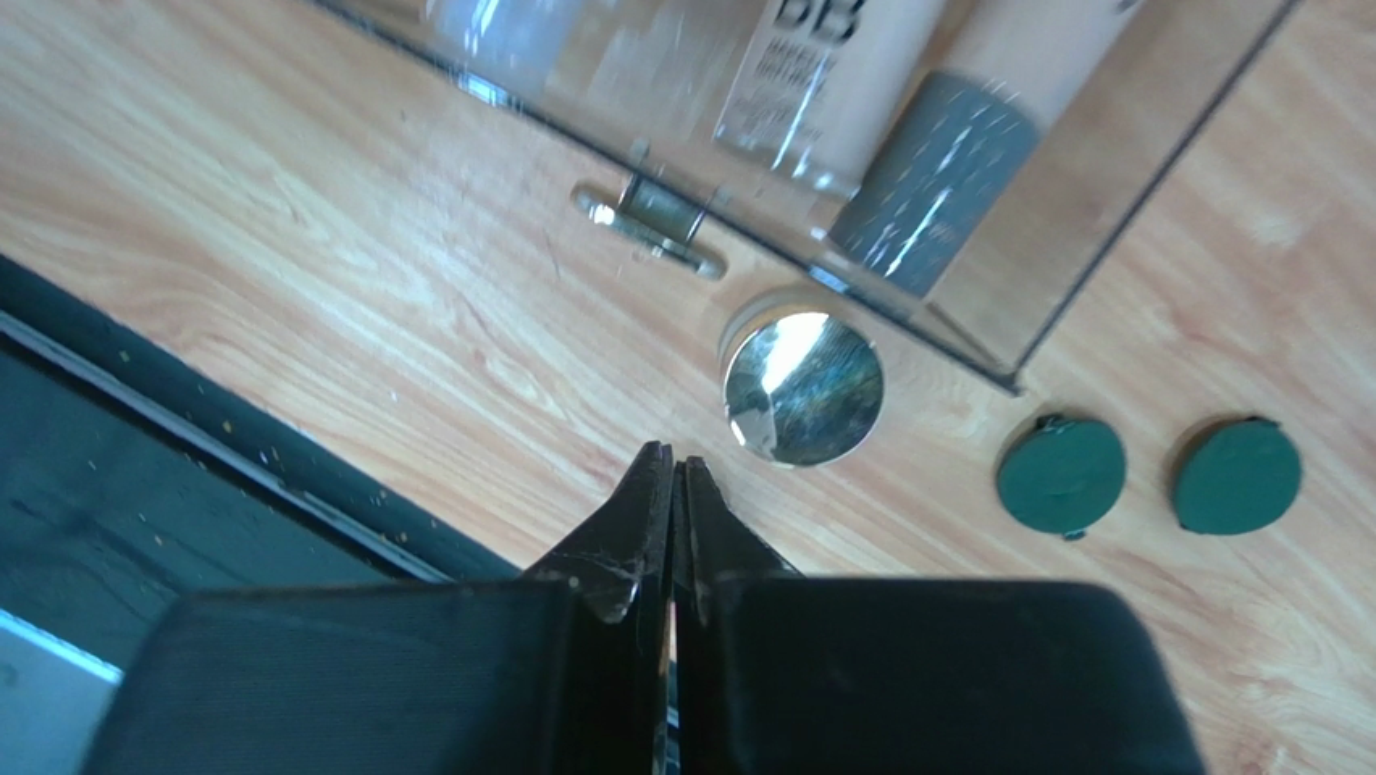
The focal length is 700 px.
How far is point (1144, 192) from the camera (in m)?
0.26
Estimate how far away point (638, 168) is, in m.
0.26
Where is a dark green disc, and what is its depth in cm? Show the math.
Position in the image: (1063, 472)
Edge pixels: (1021, 521), (1109, 428)
Size in the image = sqrt((1109 - 1021)^2 + (521 - 428)^2) = 128 px
Actual size ≈ 5.1 cm
Distance from the camera = focal length * actual size / size in the image = 700 * 5.1 / 128 = 27.9 cm
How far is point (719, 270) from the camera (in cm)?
27.0
